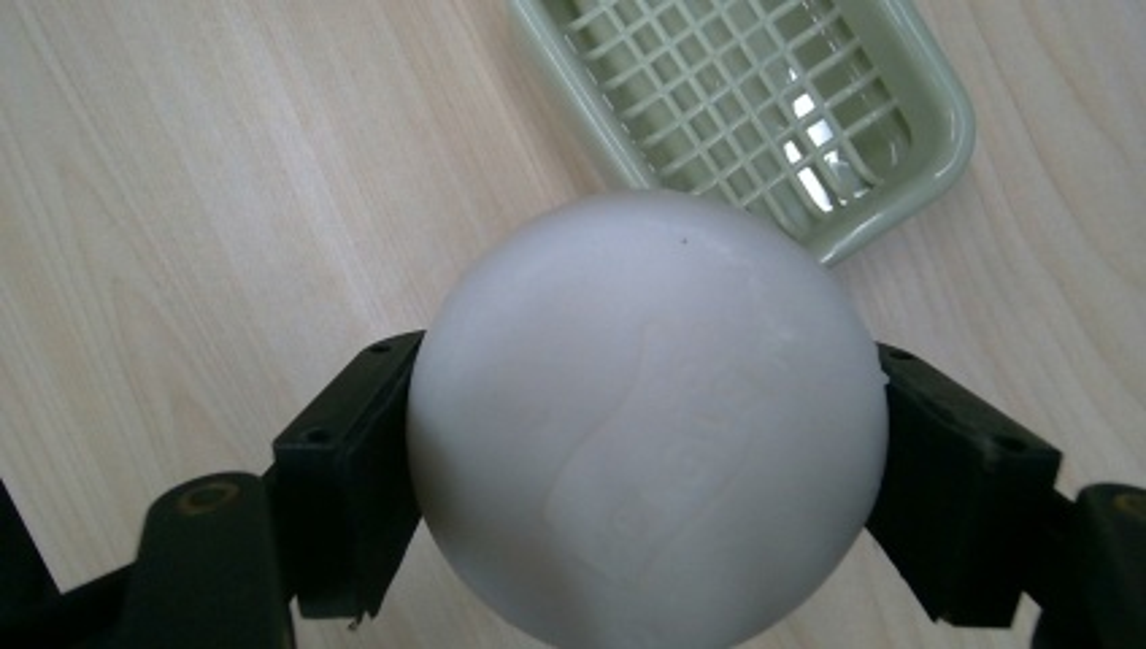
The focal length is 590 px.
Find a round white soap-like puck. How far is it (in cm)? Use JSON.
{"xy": [650, 406], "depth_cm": 6.7}
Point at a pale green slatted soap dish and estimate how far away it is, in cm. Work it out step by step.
Position in the image: (782, 106)
Edges: (585, 132), (971, 132)
Apparent size = 971 − 585 = 386 px
Actual size ≈ 10.0 cm
Distance from the camera = focal length × actual size / apparent size = 590 × 10.0 / 386 = 15.3 cm
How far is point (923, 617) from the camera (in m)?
0.193
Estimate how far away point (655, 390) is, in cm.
6.7
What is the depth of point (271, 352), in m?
0.194
